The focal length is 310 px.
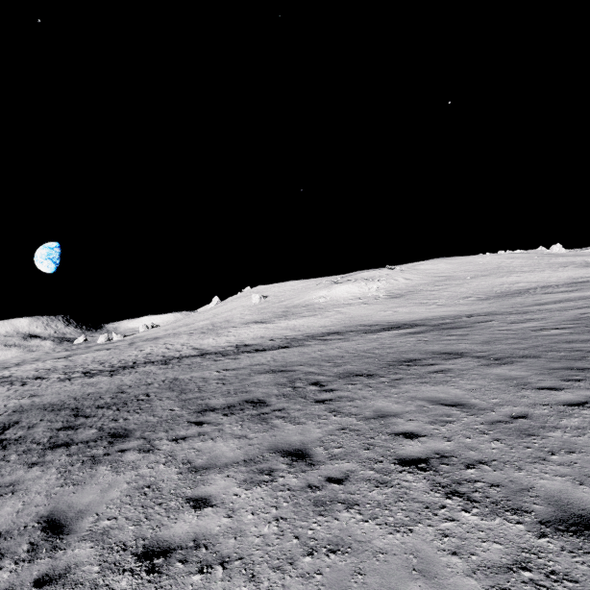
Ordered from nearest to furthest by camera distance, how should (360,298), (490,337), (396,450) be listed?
(396,450)
(490,337)
(360,298)

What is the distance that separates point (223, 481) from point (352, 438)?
2.71 meters

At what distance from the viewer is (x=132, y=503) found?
17.5ft

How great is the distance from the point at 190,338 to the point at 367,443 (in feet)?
126

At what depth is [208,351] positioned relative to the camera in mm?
28237

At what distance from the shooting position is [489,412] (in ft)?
22.2

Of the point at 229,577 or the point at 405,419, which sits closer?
the point at 229,577

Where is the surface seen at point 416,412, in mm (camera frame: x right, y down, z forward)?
(2885, 2815, 7363)

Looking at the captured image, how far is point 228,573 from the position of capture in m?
3.60

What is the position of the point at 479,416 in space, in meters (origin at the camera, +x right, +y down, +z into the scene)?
(3.94, 2.62, 6.66)

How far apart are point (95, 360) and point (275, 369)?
30.7 metres

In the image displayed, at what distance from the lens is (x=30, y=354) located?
7841 centimetres

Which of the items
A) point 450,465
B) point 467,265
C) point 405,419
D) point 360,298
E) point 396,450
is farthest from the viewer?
point 467,265

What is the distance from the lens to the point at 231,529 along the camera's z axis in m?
4.33

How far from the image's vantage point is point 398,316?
30799mm

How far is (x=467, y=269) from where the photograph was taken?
55568mm

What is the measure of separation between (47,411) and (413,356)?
16485 millimetres

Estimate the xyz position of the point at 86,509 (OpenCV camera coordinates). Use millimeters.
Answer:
(-3696, 3807, 5378)

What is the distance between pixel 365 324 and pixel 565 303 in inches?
578

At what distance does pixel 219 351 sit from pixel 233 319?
28830 millimetres

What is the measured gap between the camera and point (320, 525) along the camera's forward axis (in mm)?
4154

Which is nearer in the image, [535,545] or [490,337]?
[535,545]

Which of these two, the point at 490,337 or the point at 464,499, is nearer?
the point at 464,499
